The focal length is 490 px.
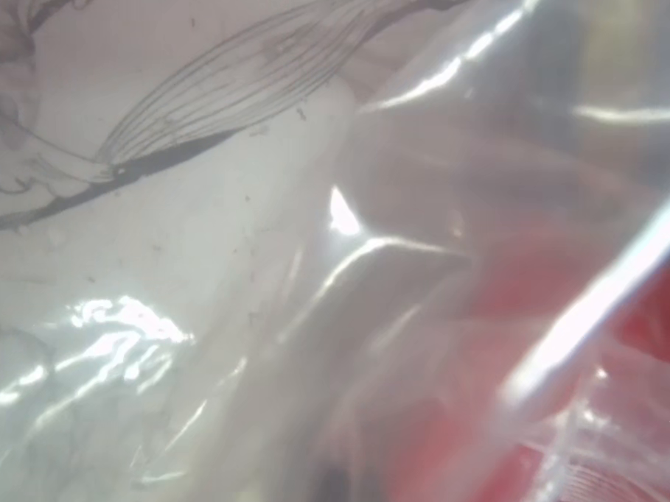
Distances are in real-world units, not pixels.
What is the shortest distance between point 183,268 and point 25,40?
8.9 cm

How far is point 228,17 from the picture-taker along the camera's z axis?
0.200 meters

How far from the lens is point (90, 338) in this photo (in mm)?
179

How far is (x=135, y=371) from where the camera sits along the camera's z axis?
0.620 ft

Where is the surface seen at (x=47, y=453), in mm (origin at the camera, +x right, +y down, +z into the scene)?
(-96, 63, 175)

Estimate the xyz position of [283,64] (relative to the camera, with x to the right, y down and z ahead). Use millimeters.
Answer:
(-23, -77, 215)

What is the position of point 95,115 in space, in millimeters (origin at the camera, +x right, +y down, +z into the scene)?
(-83, -45, 175)

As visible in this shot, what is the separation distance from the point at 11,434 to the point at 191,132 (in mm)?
113

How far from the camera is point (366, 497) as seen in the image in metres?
0.086

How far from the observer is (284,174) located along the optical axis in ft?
0.720

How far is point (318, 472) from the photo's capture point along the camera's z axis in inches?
7.79

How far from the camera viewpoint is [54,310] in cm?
17.2

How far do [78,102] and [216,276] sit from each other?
7.7 centimetres

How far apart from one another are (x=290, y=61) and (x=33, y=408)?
0.157 m

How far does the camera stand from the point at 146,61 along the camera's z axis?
18.3cm

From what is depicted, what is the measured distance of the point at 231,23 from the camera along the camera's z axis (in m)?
0.200

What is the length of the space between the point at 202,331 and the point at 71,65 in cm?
10.2

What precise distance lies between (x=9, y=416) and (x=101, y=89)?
0.106 meters
